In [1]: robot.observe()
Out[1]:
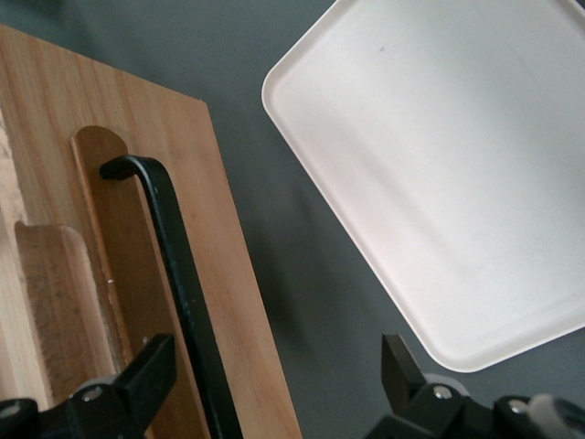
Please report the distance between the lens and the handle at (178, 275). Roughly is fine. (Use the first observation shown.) Somewhere near 149 mm.
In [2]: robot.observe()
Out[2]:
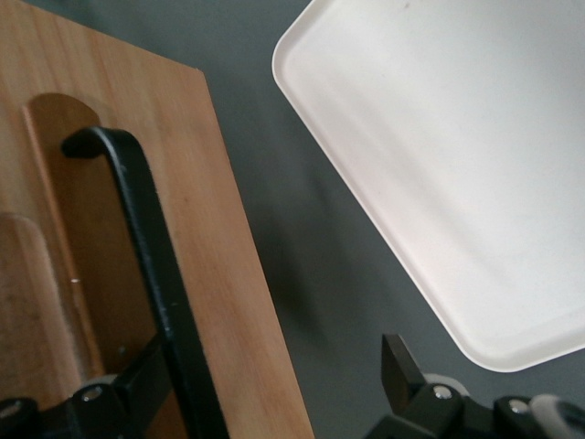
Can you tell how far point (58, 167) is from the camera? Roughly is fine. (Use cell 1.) It's roughly 151 mm from the lens.
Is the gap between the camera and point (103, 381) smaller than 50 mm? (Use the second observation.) no
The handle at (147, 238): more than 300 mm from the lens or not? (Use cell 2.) no
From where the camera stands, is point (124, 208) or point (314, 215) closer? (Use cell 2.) Point (124, 208).
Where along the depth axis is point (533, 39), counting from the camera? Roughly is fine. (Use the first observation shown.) Maybe 305 mm.
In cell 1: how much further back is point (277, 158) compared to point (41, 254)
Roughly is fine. I'd say 277 mm.
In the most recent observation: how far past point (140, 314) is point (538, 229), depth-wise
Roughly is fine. It's 143 mm deeper.
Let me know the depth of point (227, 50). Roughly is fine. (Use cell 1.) Depth: 440 mm.
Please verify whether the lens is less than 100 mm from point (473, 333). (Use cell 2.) no
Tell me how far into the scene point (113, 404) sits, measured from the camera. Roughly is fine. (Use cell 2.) 91 mm, roughly.
